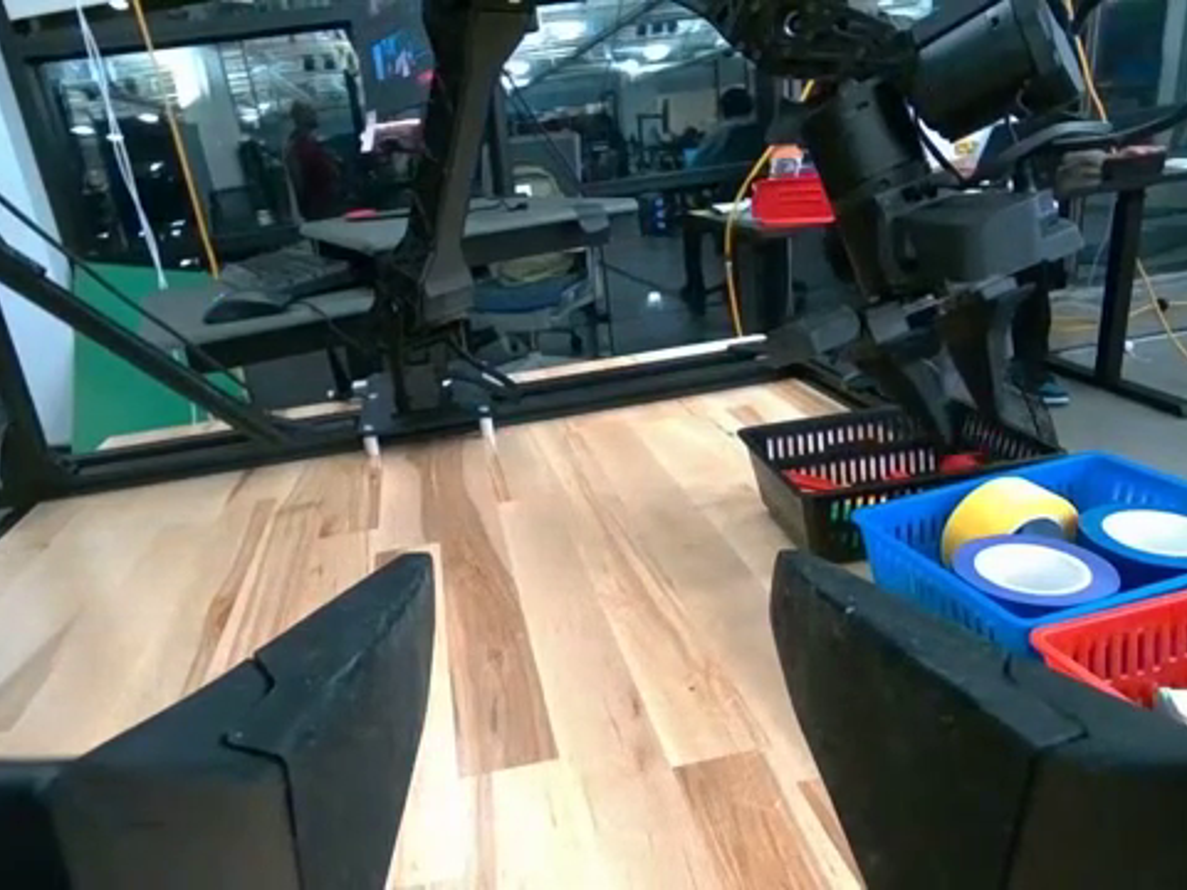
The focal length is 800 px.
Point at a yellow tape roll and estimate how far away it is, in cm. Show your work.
Position in the image: (1010, 508)
Edges: (946, 526), (1067, 501)
Span in the image = √((1067 - 946)² + (526 - 501)²) = 124 px
Real span ≈ 5.6 cm
Distance = focal length × real span / span in the image = 800 × 5.6 / 124 = 36.1 cm
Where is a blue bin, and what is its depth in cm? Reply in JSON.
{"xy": [1099, 480], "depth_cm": 41.7}
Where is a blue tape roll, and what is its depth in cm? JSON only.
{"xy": [1037, 572], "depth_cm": 33.8}
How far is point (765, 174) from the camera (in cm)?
258.5
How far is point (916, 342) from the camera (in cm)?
46.0
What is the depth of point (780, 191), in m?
2.409
